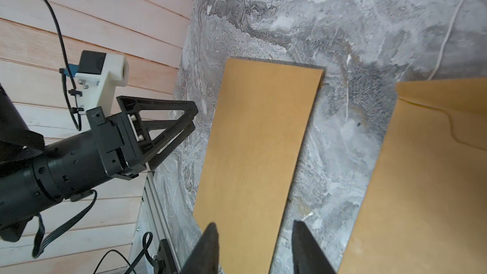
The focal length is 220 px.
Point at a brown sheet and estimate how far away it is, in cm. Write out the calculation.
Pixel: (267, 94)
Edge pixels: (221, 265), (275, 64)
Size in the image = sqrt((275 - 221)^2 + (265 - 64)^2) = 208 px
Physical size: about 23.8 cm
Distance from the camera = focal length * physical size / size in the image = 220 * 23.8 / 208 = 25.2 cm
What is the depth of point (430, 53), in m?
0.133
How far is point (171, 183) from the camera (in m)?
0.454
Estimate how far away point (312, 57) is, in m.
0.206
